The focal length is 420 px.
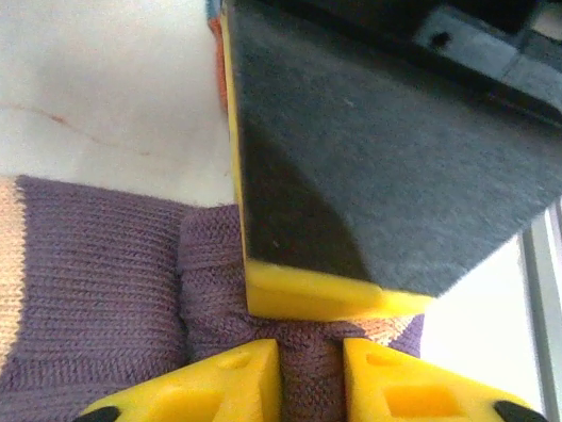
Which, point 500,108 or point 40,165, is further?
point 40,165

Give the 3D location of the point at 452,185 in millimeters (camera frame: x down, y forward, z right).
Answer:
(-4, 59, 25)

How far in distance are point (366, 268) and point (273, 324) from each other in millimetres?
31

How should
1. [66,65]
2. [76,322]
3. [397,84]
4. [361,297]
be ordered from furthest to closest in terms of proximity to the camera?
[66,65]
[76,322]
[361,297]
[397,84]

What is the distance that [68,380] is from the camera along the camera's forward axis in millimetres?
88

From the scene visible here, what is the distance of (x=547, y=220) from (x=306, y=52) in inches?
8.77

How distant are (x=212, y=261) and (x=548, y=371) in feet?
0.541

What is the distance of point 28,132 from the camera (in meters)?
0.105

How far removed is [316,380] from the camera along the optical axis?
86 millimetres

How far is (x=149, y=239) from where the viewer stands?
10.4 centimetres

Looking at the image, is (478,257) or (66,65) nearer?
(478,257)

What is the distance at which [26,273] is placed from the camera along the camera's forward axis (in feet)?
0.298

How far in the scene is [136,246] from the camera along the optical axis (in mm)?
102

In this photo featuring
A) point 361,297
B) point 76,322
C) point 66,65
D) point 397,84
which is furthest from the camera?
point 66,65

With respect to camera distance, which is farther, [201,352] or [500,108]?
[201,352]

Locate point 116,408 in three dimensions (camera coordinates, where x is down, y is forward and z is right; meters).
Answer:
(0.030, 0.065, -0.025)

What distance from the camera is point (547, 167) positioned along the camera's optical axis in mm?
59

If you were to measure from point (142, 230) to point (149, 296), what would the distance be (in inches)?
0.64

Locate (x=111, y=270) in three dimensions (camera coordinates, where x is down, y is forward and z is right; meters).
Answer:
(0.014, 0.098, -0.039)

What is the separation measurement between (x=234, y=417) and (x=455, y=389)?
0.036m

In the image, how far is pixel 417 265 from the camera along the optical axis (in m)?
0.068

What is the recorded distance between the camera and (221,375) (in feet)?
0.245

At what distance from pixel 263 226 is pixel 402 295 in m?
0.029
